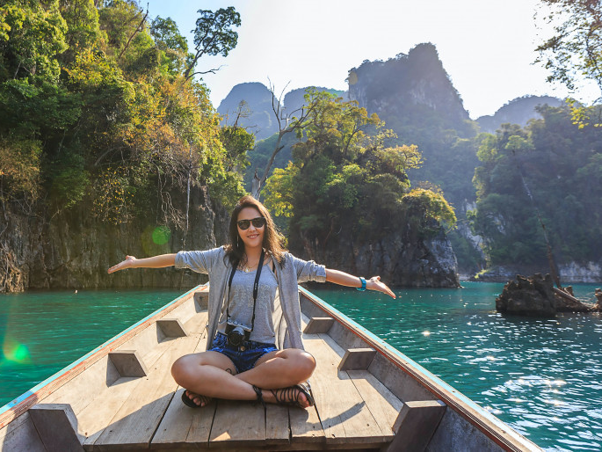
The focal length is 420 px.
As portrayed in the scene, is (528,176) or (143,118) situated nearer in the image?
(143,118)

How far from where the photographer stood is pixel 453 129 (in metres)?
80.4

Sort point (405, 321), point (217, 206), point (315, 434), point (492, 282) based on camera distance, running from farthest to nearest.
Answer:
point (492, 282)
point (217, 206)
point (405, 321)
point (315, 434)

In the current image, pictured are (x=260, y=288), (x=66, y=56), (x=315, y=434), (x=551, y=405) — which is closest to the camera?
(x=315, y=434)

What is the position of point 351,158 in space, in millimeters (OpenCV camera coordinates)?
(3669, -5113, 32772)

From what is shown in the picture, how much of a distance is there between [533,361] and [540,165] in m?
50.9

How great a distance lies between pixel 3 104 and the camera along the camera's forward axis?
13.3 metres

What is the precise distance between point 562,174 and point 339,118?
3379 cm

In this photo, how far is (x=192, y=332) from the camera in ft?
15.7

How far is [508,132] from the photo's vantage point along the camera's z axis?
180 feet

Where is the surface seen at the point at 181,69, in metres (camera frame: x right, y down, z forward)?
(-6.85, -8.95, 23.42)

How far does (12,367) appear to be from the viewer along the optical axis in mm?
4769

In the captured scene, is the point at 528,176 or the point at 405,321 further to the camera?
the point at 528,176

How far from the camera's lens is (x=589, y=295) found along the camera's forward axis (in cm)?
2491

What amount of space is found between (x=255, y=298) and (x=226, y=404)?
0.62 metres

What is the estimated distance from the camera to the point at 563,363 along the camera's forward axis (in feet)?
24.5

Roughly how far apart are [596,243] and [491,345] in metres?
46.9

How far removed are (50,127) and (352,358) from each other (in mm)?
15535

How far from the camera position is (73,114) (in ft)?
47.1

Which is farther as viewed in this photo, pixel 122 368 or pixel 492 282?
pixel 492 282

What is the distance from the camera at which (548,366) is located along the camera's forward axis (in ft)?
23.7

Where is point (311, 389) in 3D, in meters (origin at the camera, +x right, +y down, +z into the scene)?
(0.06, 1.05, 2.75)

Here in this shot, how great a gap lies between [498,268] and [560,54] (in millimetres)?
35364
